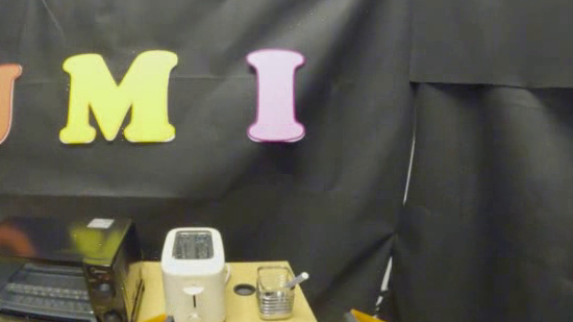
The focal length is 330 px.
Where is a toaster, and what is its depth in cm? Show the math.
Location: (194, 267)
Opposite edges: (163, 277), (228, 277)
Apparent size = 228 - 163 = 65 px
Physical size ≈ 12.7 cm
Distance from the camera = focal length * physical size / apparent size = 330 * 12.7 / 65 = 64.5 cm
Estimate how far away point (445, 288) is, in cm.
78.0
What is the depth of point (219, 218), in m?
1.014
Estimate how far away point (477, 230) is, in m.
0.661
